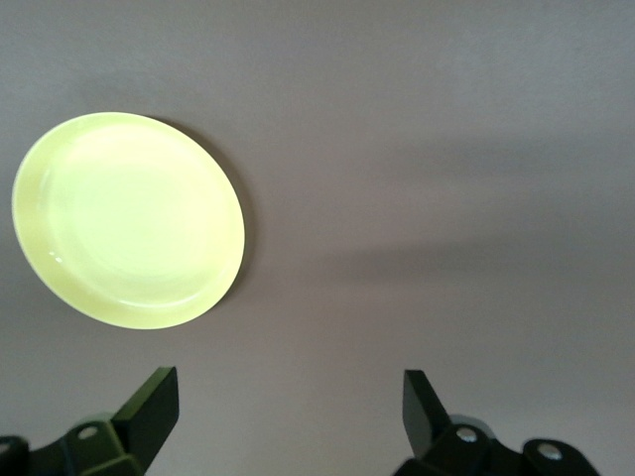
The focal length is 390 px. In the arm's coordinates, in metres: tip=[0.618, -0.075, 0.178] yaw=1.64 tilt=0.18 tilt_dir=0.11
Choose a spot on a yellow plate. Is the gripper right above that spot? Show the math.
Yellow plate: pixel (129, 223)
Spot straight below the gripper: (303, 246)
Error right in the image ≈ -0.147 m
Error up in the image ≈ 0.024 m
Image right, in the arm's axes = (cos(yaw), sin(yaw)) = (cos(1.64), sin(1.64)) = (-0.069, 0.998)
Image up, in the arm's axes = (-sin(yaw), cos(yaw)) = (-0.998, -0.069)
Move = error right * image right + error up * image up = -0.147 * (-0.069, 0.998) + 0.024 * (-0.998, -0.069) = (-0.014, -0.148) m
Goal = tip + move = (0.618, -0.075) + (-0.014, -0.148) = (0.604, -0.223) m
Distance to move = sqrt((-0.014)^2 + (-0.148)^2) = 0.149 m
Lined up (within 0.02 m)? 0.149 >= 0.02, so no
